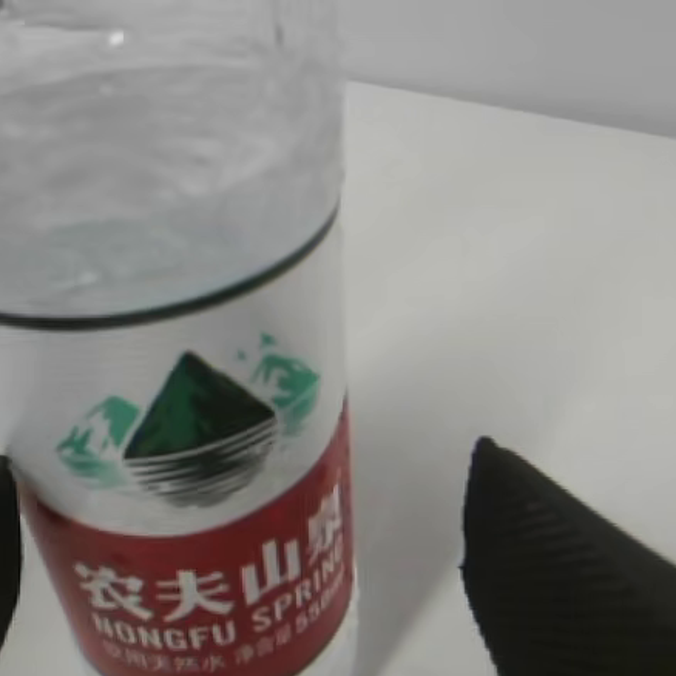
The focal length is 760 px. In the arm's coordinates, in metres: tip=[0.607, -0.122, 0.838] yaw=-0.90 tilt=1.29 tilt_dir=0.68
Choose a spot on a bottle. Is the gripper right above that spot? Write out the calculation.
Bottle: pixel (108, 176)
Spot straight below the gripper: (242, 501)
Offset right in the picture ≈ -0.013 m
Offset up in the picture ≈ 0.004 m
Picture right, in the arm's axes = (cos(yaw), sin(yaw)) = (cos(-0.90), sin(-0.90)) = (0.622, -0.783)
Picture up, in the arm's axes = (-sin(yaw), cos(yaw)) = (0.783, 0.622)
Move = offset right × picture right + offset up × picture up = -0.013 × (0.622, -0.783) + 0.004 × (0.783, 0.622) = (-0.005, 0.013) m
New position = tip + move = (0.607, -0.122) + (-0.005, 0.013) = (0.602, -0.109) m
Length of the move = √((-0.005)² + 0.013²) = 0.014 m
Lined up (within 0.02 m)? 0.014 < 0.02, so yes
